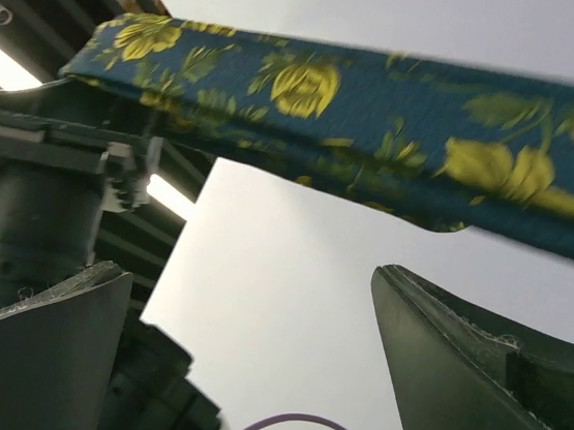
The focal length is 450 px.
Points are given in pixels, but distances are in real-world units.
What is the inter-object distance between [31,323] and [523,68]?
93.9cm

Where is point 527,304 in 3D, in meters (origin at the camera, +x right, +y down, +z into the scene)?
(0.384, 0.143, 0.740)

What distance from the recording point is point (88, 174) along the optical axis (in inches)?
8.51

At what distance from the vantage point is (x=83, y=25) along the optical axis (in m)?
1.512

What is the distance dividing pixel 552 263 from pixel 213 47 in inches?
28.42

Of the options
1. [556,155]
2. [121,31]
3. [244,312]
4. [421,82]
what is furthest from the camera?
[244,312]

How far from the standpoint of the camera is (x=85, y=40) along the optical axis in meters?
1.532

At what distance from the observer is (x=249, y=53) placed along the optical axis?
8.45 inches

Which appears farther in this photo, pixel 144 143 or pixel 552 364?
pixel 144 143

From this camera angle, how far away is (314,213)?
885mm

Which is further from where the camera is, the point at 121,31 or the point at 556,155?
the point at 121,31

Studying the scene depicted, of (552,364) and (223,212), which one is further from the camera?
(223,212)

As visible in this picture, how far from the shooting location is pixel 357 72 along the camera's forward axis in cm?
19.4

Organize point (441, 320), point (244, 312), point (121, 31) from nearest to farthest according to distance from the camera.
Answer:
point (441, 320), point (121, 31), point (244, 312)

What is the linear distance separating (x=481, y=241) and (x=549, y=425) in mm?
784

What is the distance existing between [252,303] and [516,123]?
2.432 ft

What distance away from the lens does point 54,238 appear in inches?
8.39

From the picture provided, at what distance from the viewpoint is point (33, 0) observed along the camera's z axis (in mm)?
1355

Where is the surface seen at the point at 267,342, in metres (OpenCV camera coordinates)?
(-0.038, 0.236, 0.831)

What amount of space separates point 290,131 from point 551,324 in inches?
27.60

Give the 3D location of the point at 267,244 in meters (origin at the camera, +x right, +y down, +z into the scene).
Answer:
(-0.041, 0.058, 0.893)

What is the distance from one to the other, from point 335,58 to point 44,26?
155.5 centimetres

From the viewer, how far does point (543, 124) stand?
16.2 cm
